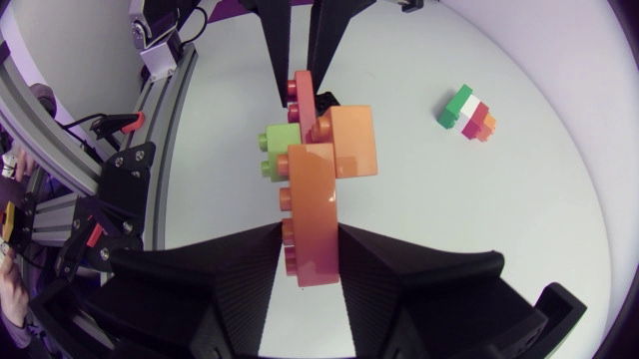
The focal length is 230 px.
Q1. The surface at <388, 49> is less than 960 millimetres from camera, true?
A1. Yes

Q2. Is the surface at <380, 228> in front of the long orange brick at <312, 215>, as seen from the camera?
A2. No

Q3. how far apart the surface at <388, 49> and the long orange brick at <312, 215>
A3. Looks like 416 millimetres.

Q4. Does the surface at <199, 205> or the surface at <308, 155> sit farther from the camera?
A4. Probably the surface at <199, 205>.

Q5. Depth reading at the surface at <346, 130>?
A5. Estimated at 95 millimetres.

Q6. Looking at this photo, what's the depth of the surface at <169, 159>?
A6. About 262 millimetres from the camera.

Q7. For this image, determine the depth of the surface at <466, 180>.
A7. It's roughly 238 millimetres from the lens.

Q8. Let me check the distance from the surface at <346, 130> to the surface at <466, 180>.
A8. I get 233 millimetres.

